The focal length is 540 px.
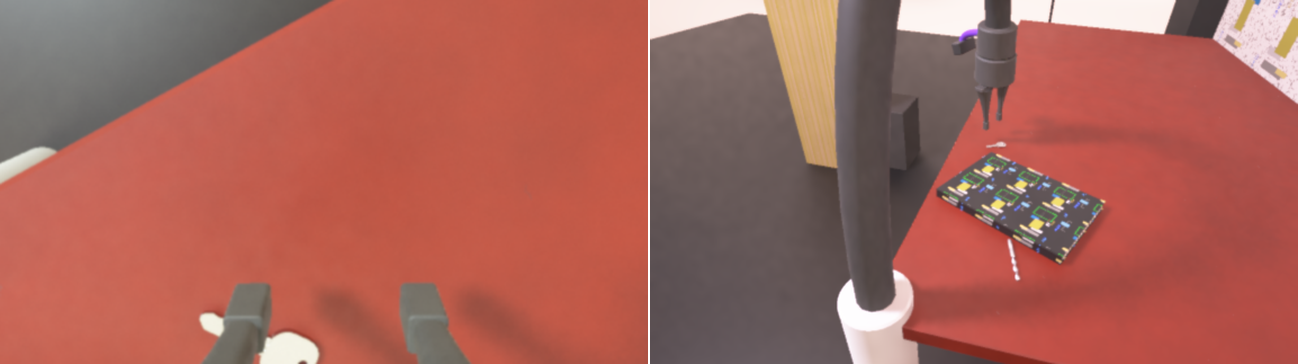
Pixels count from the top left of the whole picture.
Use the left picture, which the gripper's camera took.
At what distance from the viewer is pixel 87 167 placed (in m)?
0.175

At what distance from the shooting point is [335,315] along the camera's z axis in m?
0.197

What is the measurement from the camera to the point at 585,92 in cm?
18.5

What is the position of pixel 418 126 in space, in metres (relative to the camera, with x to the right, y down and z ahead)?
(0.032, -0.019, 0.182)

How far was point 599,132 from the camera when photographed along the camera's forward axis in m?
0.189

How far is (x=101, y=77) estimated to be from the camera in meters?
1.013

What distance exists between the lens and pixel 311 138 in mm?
180

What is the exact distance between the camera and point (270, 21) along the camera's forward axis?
1018mm

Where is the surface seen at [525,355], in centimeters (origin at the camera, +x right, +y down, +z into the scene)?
(7.8, 6.8, 20.9)

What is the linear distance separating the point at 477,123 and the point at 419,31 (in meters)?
0.037

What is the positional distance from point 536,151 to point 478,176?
0.073 ft

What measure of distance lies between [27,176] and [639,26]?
20.6 cm

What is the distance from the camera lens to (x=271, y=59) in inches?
6.79

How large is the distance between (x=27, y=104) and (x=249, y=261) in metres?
0.988
